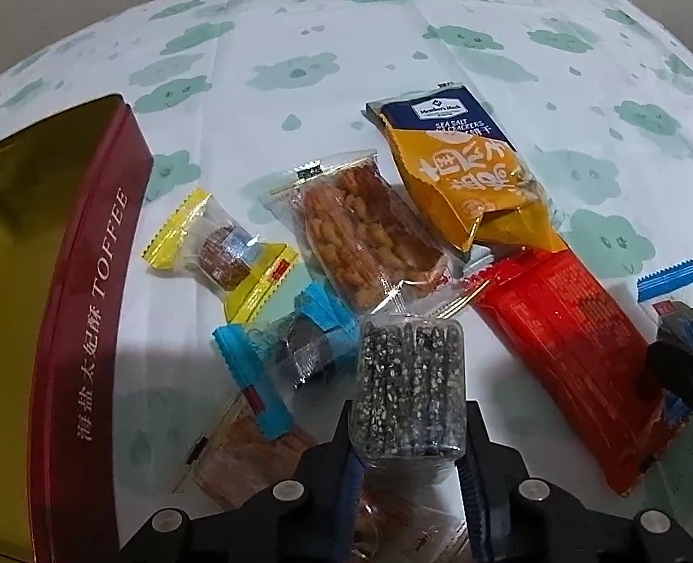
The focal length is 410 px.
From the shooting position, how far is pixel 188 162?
222 mm

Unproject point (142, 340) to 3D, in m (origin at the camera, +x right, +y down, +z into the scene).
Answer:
(-0.094, 0.025, 0.167)

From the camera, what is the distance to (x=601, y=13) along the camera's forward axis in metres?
0.36

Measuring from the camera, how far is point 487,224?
0.513ft

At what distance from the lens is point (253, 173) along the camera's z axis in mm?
212

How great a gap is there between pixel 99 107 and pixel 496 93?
9.81 inches

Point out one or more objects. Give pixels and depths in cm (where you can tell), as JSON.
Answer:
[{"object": "yellow-edged candy", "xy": [222, 250], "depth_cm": 16.2}, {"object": "clear brittle pack", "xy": [368, 230]}, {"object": "orange packet", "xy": [468, 184], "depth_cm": 15.0}, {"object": "open red toffee tin", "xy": [83, 290], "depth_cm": 14.3}, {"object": "blue-edged candy", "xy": [295, 350], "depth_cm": 13.9}]

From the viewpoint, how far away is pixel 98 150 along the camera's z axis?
0.531 ft

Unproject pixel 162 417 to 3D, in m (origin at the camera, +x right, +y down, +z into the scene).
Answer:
(-0.078, 0.054, 0.150)

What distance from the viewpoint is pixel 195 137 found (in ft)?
0.76

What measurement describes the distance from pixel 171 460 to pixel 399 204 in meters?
0.14

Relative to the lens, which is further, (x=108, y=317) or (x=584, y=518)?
(x=108, y=317)

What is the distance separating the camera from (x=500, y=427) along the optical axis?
0.465ft

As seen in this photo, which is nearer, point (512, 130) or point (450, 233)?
point (450, 233)

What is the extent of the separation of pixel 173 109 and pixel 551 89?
272mm

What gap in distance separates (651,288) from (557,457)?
0.251ft

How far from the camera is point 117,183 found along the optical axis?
180 millimetres

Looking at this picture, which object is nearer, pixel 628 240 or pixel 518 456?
pixel 518 456
